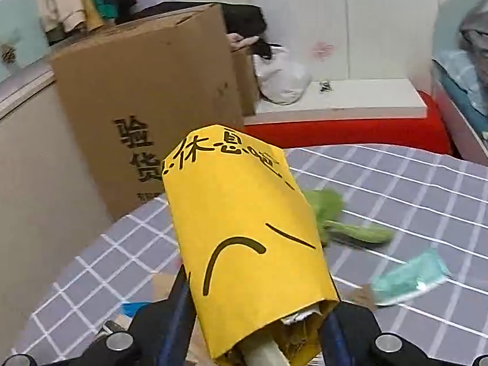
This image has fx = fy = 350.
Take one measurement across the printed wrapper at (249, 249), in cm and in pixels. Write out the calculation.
Real span ≈ 4.1 cm
Edge pixels: (185, 267), (317, 231)
Span in pixels = sqrt((317 - 185)^2 + (267 - 231)^2) = 137 px
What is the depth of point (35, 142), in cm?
84.8
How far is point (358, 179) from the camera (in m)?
0.36
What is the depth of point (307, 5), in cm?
130.4
